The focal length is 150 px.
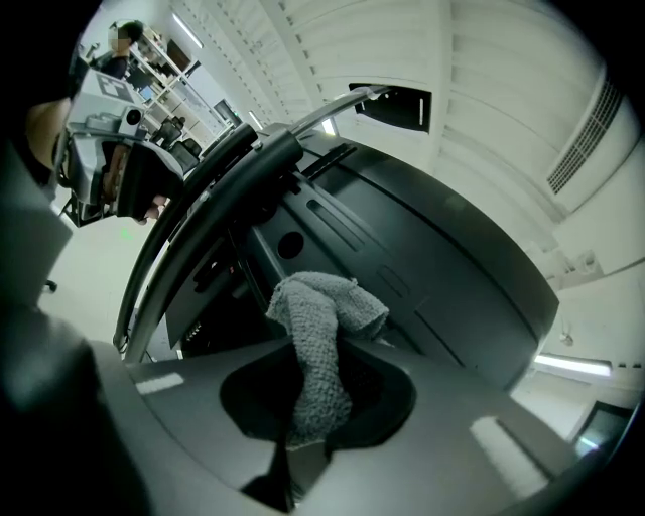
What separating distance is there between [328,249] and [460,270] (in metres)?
0.181

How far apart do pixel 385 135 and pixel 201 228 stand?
2.136 m

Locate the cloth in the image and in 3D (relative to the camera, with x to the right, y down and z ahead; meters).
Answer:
(319,334), at (-0.002, 0.045, 0.083)

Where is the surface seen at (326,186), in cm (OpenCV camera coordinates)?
(0.6, -13.7, 28.1)

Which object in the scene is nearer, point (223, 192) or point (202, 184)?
point (223, 192)

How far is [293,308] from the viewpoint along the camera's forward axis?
3.69 inches

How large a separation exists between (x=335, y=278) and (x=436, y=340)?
149 millimetres

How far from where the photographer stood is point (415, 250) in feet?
0.622

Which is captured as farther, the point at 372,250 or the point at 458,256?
the point at 458,256

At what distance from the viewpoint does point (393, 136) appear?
1.388 meters

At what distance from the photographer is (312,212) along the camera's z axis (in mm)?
155

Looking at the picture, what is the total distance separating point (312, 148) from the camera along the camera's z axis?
14.10 inches

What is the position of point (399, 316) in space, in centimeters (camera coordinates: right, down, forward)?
(5.7, 4.4, 10.2)

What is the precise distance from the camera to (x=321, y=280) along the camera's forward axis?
0.105 meters

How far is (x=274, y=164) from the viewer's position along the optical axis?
0.534ft

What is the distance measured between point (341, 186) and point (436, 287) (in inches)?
9.06

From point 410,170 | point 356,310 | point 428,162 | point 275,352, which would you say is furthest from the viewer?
point 428,162

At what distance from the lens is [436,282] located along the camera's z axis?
0.541ft
